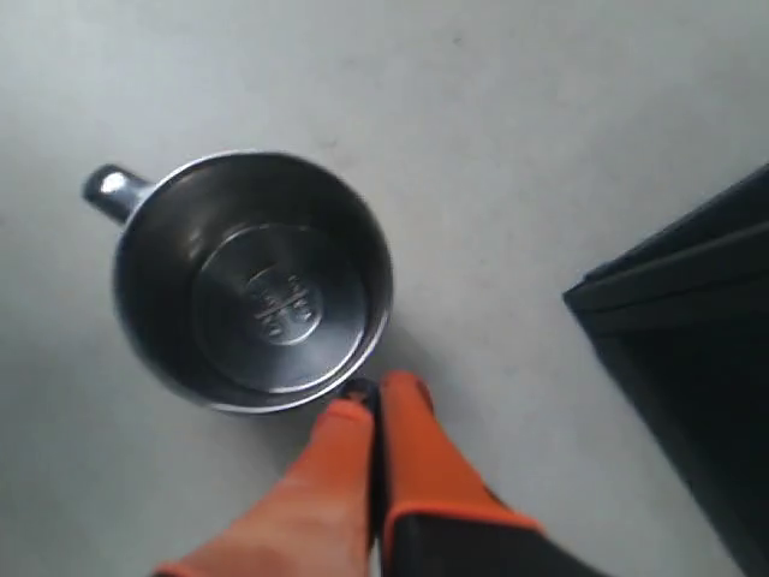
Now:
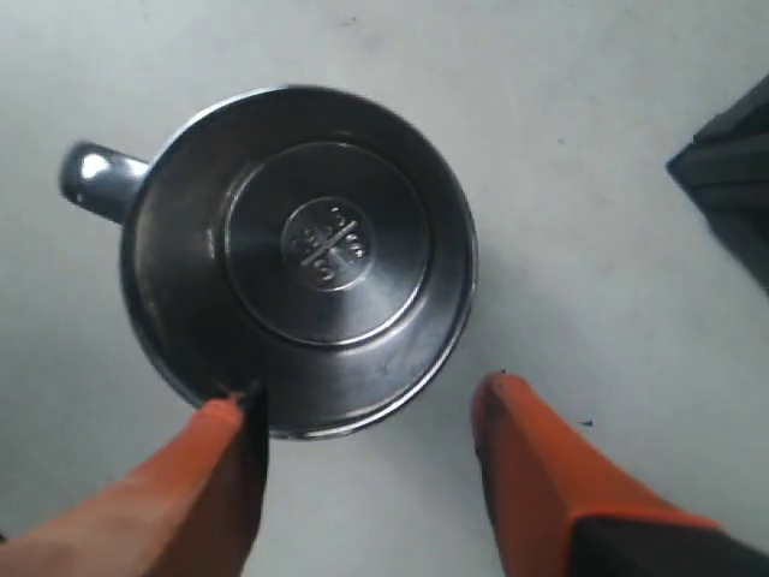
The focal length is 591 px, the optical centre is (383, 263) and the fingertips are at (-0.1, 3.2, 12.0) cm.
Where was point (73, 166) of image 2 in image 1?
[96, 182]
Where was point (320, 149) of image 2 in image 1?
[290, 228]
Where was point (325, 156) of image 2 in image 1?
[292, 236]
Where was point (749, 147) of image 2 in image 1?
[616, 276]
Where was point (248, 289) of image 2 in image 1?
[202, 329]
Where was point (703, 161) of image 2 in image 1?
[587, 291]
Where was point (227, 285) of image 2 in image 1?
[185, 321]
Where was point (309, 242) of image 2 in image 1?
[265, 300]
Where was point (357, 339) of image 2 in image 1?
[293, 389]
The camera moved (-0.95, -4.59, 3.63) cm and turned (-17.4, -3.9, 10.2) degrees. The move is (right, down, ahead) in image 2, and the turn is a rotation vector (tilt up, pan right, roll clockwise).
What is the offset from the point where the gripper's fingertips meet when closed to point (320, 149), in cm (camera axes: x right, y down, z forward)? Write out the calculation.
In image 1: (290, 228)
Lens distortion: small
With the camera's turn undone = (290, 228) rotated by (17.4, 3.9, -10.2) degrees = (305, 56)
Shift in y = 56 - 149 = -93 px
Pixels from centre = 56 - 263 = -207 px
Depth = (focal length × move down - pixels from centre × move ahead) / shift = (591 × (-4.59) - (-207) × 3.63) / (-93) = (-2712.69 - (-751.41)) / (-93) = -1961.28 / (-93) = 21.1 cm
Right of the camera = (x - centre x) × depth / focal length = (320 - 383) × 21.1 / 591 = -2.2 cm
Down from the camera = (y - centre y) × depth / focal length = (149 - 263) × 21.1 / 591 = -4.1 cm
Offset = (right, down, depth) - fingertips = (-2.2, -4.1, 21.1) - (-0.1, 3.2, 12.0) = (-2.1, -7.3, 9.1) cm
If I closed now, would that point be between the fingertips? no
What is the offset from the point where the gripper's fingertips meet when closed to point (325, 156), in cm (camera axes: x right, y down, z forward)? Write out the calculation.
In image 1: (292, 236)
Lens distortion: small
With the camera's turn undone = (292, 236) rotated by (17.4, 3.9, -10.2) degrees = (309, 64)
Shift in y = 64 - 156 = -92 px
Pixels from centre = 64 - 263 = -199 px
Depth = (focal length × move down - pixels from centre × move ahead) / shift = (591 × (-4.59) - (-199) × 3.63) / (-92) = (-2712.69 - (-722.37)) / (-92) = -1990.32 / (-92) = 21.6 cm
Right of the camera = (x - centre x) × depth / focal length = (325 - 383) × 21.6 / 591 = -2.1 cm
Down from the camera = (y - centre y) × depth / focal length = (156 - 263) × 21.6 / 591 = -3.9 cm
Offset = (right, down, depth) - fingertips = (-2.1, -3.9, 21.6) - (-0.1, 3.2, 12.0) = (-2.0, -7.1, 9.6) cm
If I closed now, would that point be between the fingertips? no
